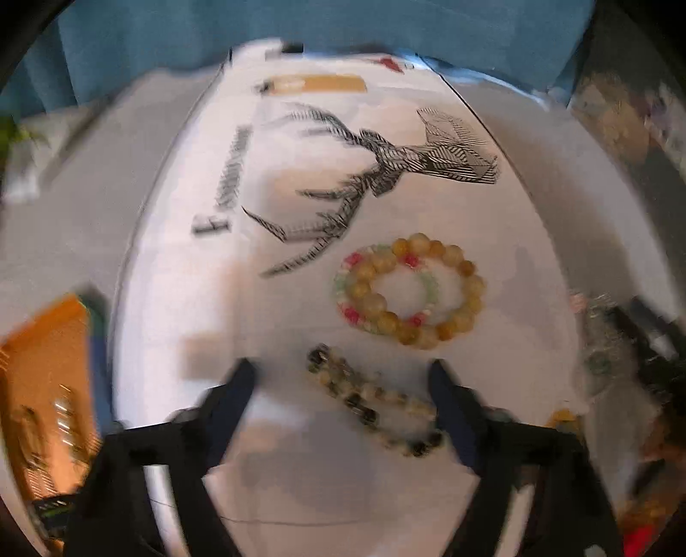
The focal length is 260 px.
Tell me if point (x=288, y=207) is nearer to the camera than 90 mm. -> No.
How far does the camera sit from point (x=219, y=271)? Roughly is fine. -> 138 mm.
Where in the image do you see a white deer-print cloth, and how far from the camera (in mm)? -> (x=292, y=309), 132 mm
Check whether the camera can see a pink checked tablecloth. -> No.
